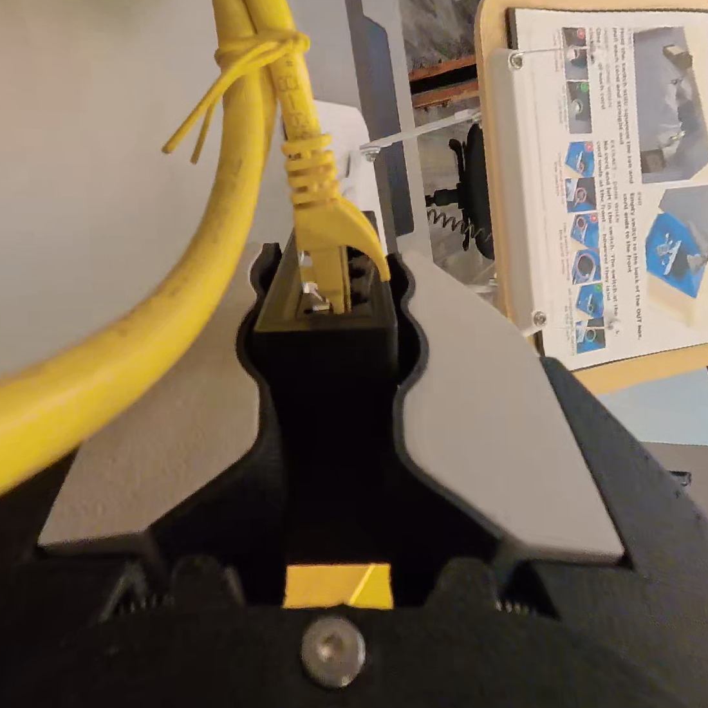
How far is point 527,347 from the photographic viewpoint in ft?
0.31

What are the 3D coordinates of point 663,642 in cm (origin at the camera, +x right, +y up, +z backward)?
(3.2, -2.9, -5.9)

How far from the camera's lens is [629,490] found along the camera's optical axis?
0.07m

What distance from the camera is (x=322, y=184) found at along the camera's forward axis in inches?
3.23

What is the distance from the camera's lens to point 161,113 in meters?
0.29

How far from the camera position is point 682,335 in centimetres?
46.8

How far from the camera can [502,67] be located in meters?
0.36

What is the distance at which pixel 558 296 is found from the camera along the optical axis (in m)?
0.42

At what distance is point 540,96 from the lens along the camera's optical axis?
15.06 inches

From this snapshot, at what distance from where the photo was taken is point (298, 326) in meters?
0.09
